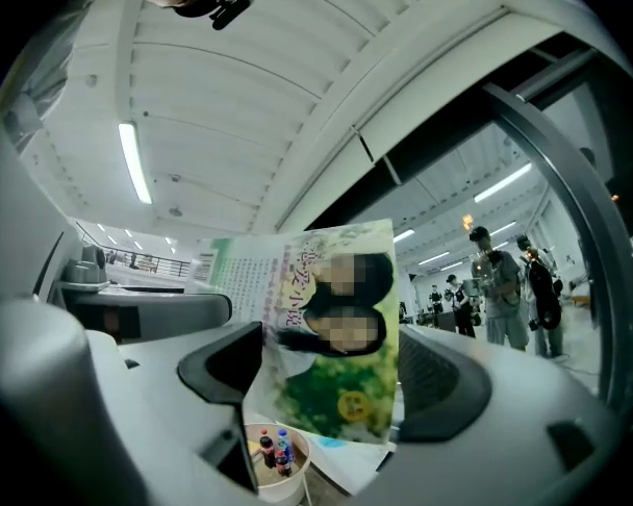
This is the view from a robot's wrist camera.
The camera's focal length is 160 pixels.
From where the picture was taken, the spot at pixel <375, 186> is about 1.213 meters away.
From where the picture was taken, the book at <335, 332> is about 0.098 meters away.
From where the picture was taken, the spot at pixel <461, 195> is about 2.094 meters away.
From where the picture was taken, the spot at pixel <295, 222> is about 1.787 meters away.
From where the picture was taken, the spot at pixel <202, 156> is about 1.379 meters away.
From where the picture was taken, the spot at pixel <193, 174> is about 1.556 meters away.
